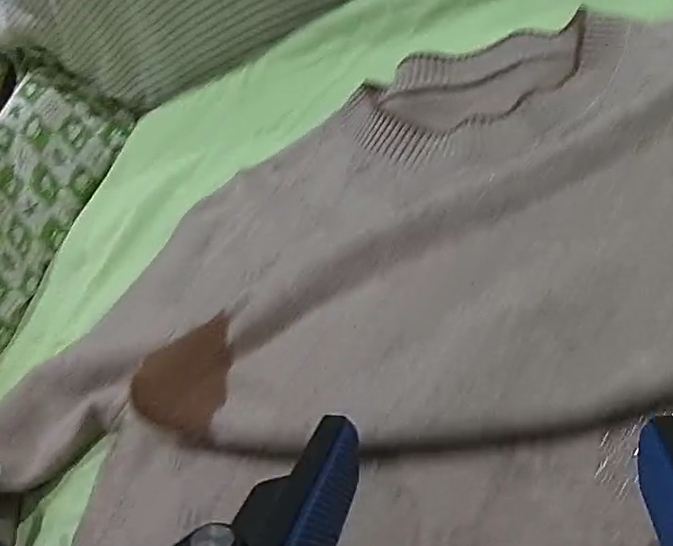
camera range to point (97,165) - 65.2 centimetres.
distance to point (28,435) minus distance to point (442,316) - 13.9 centimetres.
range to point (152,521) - 25.2 centimetres.
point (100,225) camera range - 57.1 centimetres.
